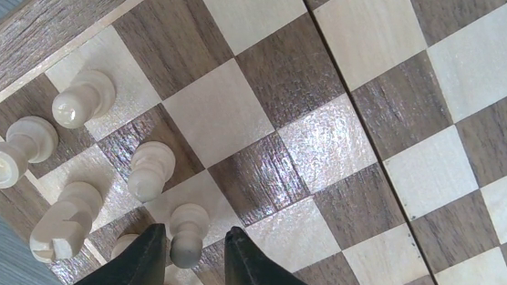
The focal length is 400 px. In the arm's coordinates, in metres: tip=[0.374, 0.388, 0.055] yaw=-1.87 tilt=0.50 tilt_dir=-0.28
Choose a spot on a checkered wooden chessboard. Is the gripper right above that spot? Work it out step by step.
Checkered wooden chessboard: at (429, 201)
Where the gripper would land: (192, 231)
Gap right in the image: about 0.093 m
Gap up in the image: about 0.007 m
Image right, in the arm's axes = (cos(yaw), sin(yaw)) = (cos(-1.87), sin(-1.87)) = (-0.295, -0.956)
Image up, in the arm's axes = (-sin(yaw), cos(yaw)) = (0.956, -0.295)
Move = gap right * image right + gap up * image up = 0.093 * (-0.295, -0.956) + 0.007 * (0.956, -0.295) = (-0.021, -0.091) m
Target = tip + move = (0.374, 0.388) + (-0.021, -0.091) = (0.353, 0.297) m
Length of the move = sqrt((-0.021)^2 + (-0.091)^2) = 0.093 m
Lined up (within 0.02 m)? 0.093 >= 0.02, so no
